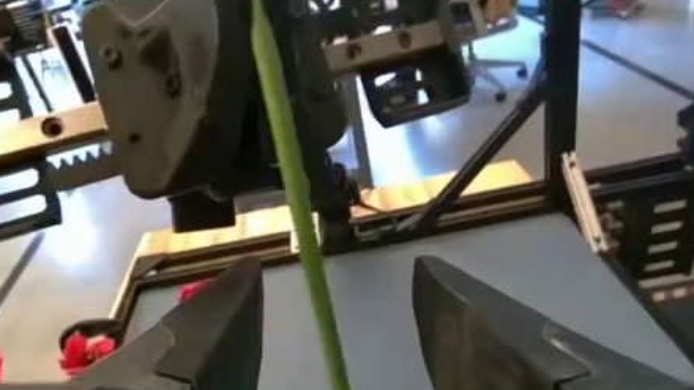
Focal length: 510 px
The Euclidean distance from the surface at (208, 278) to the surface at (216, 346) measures eighty-four centimetres.
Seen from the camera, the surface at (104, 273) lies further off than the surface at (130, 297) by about one hundred forty-eight centimetres.
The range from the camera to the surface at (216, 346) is seven centimetres.
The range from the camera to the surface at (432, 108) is nineteen centimetres.
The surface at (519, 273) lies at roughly seventy-seven centimetres from the camera.
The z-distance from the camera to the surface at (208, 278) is eighty-six centimetres.
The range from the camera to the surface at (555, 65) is seventy-five centimetres.
